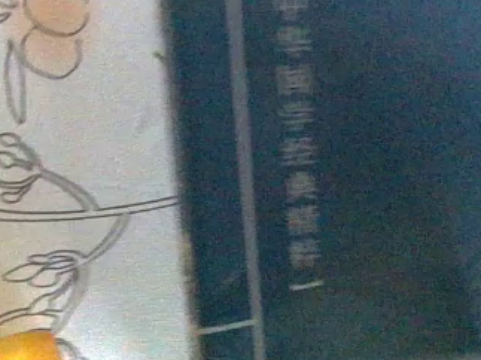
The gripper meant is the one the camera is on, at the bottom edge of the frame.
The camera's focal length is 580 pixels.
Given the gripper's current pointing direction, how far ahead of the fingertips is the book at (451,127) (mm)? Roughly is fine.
20 millimetres.
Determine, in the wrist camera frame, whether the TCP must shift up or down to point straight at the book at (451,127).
Up.
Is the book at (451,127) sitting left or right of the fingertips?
Right.
